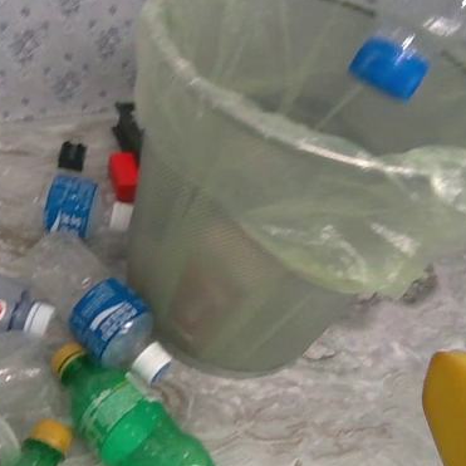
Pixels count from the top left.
If you edit the photo so the thin liner and the green bottle @ x=137, y=430 trade places, would the green bottle @ x=137, y=430 then be on the right or left of the thin liner? -> right
On which side of the blue-label bottle @ x=112, y=323, left or right as the camera sees it, should a brace go so it doesn't tip when the gripper pushes it sideways? -> left
Scanning the image from right to left, is the thin liner passed before the blue-label bottle @ x=112, y=323? -> yes
With the gripper at the image centre, which of its sides is more likely to bump the green bottle @ x=137, y=430, right or left? -> left
